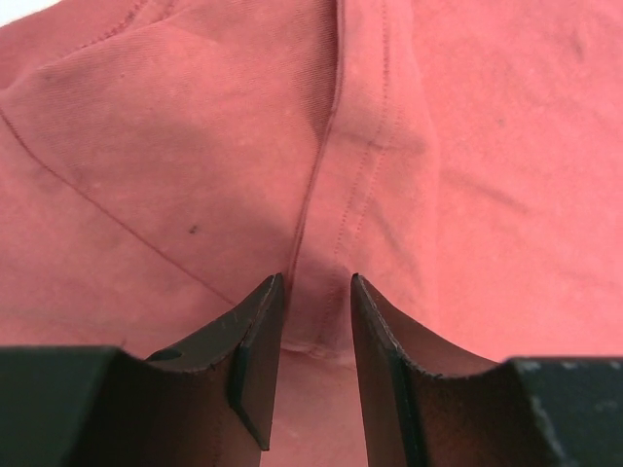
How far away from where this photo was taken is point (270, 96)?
0.145m

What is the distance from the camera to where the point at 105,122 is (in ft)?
0.442

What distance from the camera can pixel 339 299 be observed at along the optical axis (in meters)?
0.160

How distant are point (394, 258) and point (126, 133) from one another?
0.113 metres

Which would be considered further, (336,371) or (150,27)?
(336,371)

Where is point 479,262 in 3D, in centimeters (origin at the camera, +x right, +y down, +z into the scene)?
(7.5, 1.1, 17.9)

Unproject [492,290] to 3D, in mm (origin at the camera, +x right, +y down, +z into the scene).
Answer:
(83, 24, 184)

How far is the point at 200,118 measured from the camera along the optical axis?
0.463ft

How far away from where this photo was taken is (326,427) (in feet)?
0.582

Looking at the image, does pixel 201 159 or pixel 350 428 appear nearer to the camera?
pixel 201 159

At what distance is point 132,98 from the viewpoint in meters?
0.135

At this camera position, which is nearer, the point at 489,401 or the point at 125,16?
the point at 489,401

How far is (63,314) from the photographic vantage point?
144 millimetres

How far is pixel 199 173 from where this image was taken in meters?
0.145

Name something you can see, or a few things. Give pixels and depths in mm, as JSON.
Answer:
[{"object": "sleeve", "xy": [317, 282], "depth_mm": 158}]

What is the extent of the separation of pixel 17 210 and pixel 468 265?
18.3 cm

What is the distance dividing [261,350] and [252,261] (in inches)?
2.66

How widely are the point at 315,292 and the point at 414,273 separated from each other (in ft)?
0.140
